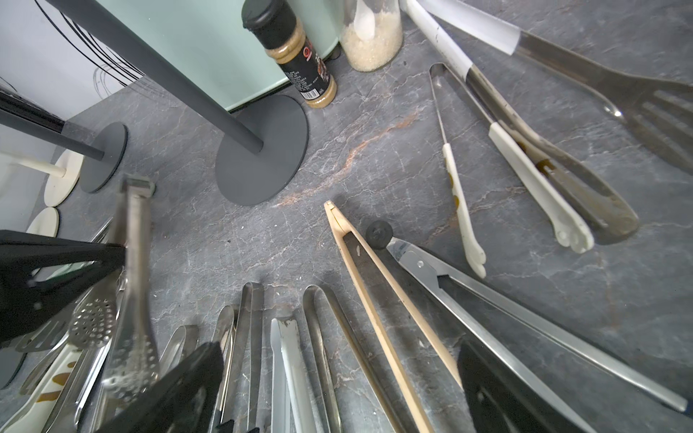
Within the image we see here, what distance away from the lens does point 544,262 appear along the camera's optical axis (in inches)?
6.37

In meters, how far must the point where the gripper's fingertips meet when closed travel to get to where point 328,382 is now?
0.117

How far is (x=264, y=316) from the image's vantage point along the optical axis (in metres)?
0.236

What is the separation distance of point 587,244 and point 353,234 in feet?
0.497

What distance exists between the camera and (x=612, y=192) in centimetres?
13.7

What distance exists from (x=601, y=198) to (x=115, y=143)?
670 millimetres

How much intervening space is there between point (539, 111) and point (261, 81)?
272 mm

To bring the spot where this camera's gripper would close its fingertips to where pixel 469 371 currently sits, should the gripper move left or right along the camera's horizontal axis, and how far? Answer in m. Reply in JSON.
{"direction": "right", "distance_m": 0.047}

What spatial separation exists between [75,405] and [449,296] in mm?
475

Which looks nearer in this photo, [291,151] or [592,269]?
[592,269]

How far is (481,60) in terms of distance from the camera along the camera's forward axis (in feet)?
0.722

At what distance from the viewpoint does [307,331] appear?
0.213 meters

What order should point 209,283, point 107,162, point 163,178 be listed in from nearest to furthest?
point 209,283, point 163,178, point 107,162

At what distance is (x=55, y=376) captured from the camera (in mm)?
304

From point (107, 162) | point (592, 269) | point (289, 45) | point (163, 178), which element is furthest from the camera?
point (107, 162)

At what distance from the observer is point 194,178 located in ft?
1.116

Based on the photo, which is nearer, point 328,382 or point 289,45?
point 328,382

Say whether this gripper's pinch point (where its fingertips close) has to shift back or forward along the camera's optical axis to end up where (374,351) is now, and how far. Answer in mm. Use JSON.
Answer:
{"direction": "forward", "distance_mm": 91}

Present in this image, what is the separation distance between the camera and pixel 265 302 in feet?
0.789

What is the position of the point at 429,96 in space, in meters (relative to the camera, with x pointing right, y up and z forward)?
(0.085, 0.105, 0.230)

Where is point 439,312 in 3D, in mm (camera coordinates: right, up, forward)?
(73, -66, 176)

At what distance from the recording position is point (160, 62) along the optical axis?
7.22 inches

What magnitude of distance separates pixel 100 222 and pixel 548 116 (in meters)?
0.615

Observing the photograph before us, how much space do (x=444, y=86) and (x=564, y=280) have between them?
0.174 m

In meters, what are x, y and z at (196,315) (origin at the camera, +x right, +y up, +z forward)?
(-0.161, -0.105, 0.272)

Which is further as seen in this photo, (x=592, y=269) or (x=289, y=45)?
(x=289, y=45)

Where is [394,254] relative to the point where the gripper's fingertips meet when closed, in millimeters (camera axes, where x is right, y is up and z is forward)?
(42, 22, 92)
